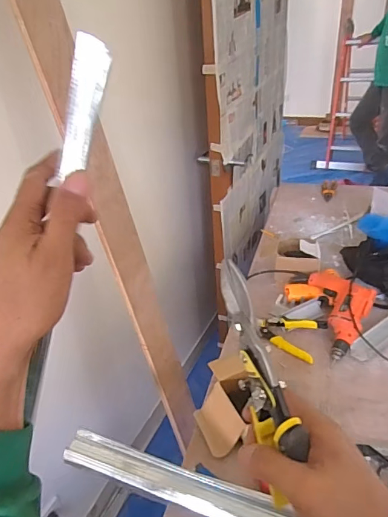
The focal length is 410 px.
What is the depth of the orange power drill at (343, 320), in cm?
107.8
